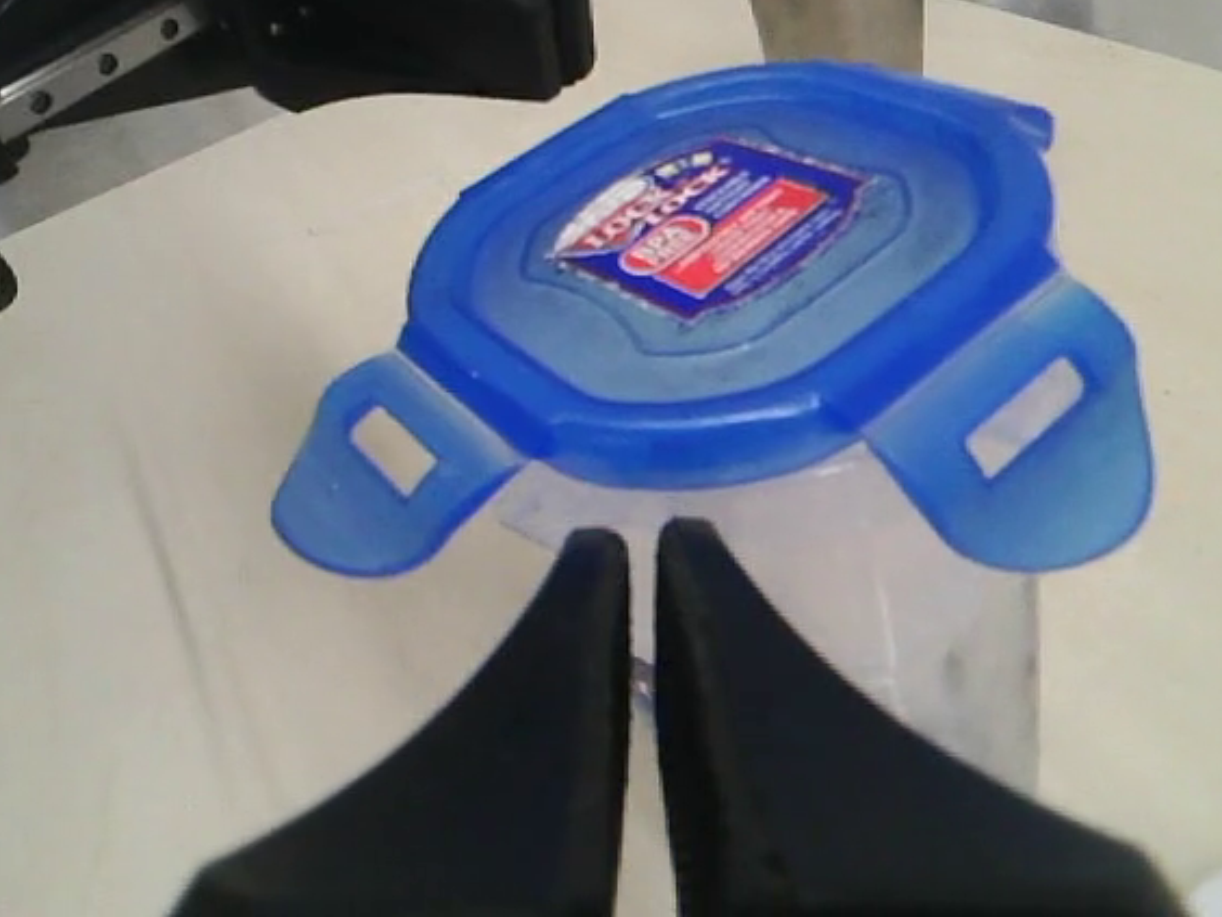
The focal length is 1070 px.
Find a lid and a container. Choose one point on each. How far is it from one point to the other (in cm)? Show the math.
Lid: pixel (703, 289), depth ≈ 12.6 cm
Container: pixel (770, 304), depth ≈ 12.1 cm
Offset across the image ≈ 0.7 cm
Depth offset = 12.6 − 12.1 = 0.5 cm
Total distance = √(offset across the image² + depth offset²) = √(0.7² + 0.5²) = 0.9 cm
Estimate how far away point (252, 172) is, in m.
0.695
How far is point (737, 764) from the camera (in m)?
0.068
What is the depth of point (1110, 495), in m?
0.108
